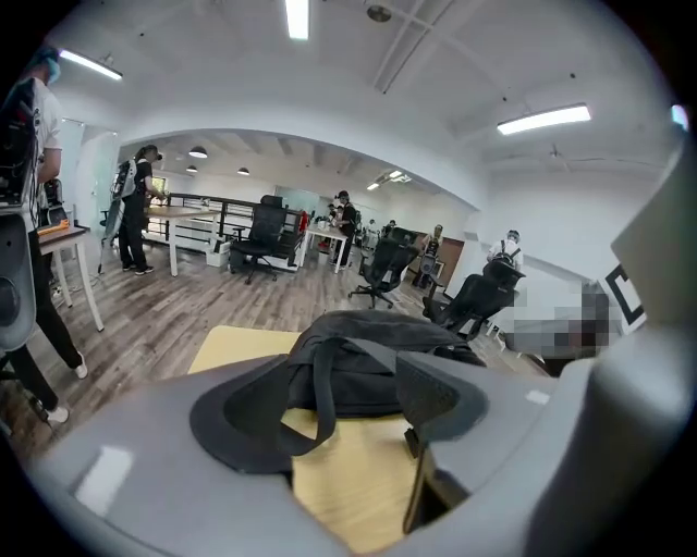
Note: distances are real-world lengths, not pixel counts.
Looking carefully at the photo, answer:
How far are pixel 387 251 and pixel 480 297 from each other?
1.104 m

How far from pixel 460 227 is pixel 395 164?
2.600m

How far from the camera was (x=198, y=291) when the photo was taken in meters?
1.470

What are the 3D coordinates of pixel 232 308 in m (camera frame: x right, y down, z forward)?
(-1.111, 0.315, 1.435)

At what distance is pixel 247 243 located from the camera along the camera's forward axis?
6.914 feet

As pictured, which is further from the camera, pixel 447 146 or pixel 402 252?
pixel 447 146

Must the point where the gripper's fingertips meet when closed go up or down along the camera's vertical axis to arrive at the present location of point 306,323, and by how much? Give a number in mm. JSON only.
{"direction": "down", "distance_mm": 417}

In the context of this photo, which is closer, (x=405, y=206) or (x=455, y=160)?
(x=455, y=160)

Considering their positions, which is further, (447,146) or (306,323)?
(447,146)

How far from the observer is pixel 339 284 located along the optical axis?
2.808m

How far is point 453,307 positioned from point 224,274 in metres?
2.682

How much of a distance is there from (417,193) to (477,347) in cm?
529.1

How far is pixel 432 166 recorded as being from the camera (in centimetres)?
250.6

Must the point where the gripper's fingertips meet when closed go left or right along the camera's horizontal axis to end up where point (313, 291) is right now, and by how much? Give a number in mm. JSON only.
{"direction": "left", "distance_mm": 457}

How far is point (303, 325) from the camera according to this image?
60.40 inches

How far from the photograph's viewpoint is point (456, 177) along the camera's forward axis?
8.619ft

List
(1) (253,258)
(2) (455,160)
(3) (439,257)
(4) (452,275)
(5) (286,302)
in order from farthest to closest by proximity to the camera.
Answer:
(3) (439,257), (4) (452,275), (2) (455,160), (1) (253,258), (5) (286,302)

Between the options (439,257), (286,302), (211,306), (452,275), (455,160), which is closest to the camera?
(211,306)

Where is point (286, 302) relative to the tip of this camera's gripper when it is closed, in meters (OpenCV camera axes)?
(-0.672, 0.250, 1.717)

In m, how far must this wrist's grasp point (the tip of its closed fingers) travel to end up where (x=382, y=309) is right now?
2.309

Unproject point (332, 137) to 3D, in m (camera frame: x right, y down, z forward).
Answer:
(-0.185, -2.197, 2.125)

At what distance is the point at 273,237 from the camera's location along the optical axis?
83.93 inches

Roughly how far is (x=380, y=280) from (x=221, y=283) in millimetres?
2015

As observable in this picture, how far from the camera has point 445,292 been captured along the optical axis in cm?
380.8

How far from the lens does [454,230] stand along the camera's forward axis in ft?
12.730

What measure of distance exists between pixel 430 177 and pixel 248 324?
11.661 ft

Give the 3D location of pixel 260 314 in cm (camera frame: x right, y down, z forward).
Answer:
(-82.0, 37.6, 149.0)
